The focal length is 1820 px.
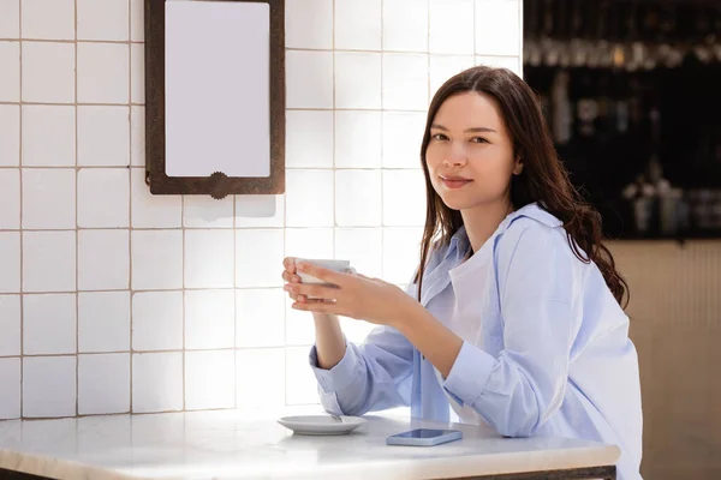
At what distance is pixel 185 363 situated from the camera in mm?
4342

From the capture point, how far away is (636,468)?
365 centimetres

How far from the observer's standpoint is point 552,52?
8120 mm

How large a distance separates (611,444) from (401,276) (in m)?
1.31

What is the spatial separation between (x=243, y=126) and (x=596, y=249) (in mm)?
1034

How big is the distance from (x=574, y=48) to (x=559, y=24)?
131 millimetres

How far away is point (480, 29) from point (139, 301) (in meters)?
1.14

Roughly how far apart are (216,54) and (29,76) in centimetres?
44

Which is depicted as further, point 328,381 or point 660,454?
point 660,454

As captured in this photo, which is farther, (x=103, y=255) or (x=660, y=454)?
(x=660, y=454)

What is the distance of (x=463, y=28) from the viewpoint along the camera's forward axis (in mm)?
4640

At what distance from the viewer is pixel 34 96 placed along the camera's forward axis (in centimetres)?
421

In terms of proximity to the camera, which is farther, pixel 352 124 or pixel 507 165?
pixel 352 124

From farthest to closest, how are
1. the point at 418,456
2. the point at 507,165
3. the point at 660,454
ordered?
the point at 660,454 > the point at 507,165 > the point at 418,456

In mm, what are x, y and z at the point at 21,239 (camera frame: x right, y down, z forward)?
(-785, -1, 4197)

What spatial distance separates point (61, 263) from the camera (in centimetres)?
423

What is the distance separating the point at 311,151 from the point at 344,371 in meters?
0.75

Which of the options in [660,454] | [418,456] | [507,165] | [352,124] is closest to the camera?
[418,456]

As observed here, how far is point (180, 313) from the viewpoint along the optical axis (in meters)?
4.33

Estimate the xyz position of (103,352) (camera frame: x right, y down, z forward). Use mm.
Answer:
(-603, 264, 4268)

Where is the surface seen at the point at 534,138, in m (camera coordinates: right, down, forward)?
(0.36, -0.21, 3.76)

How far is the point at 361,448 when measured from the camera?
10.7 ft

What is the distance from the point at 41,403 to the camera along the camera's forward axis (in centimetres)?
422
